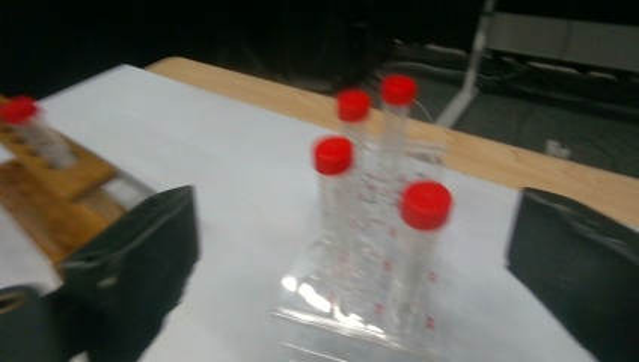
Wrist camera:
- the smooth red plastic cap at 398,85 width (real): 0.02 metres
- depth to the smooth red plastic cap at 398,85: 0.21 metres
